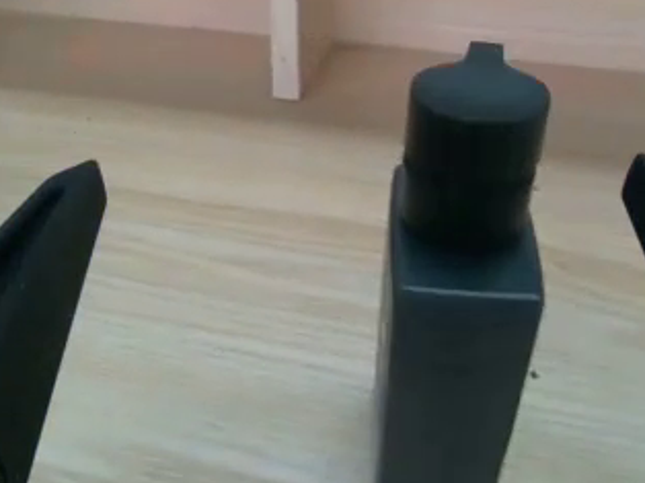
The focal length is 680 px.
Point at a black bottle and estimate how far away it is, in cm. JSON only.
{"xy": [461, 276], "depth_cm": 15.0}
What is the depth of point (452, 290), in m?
0.148
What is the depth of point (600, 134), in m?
0.406
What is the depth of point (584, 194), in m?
0.359
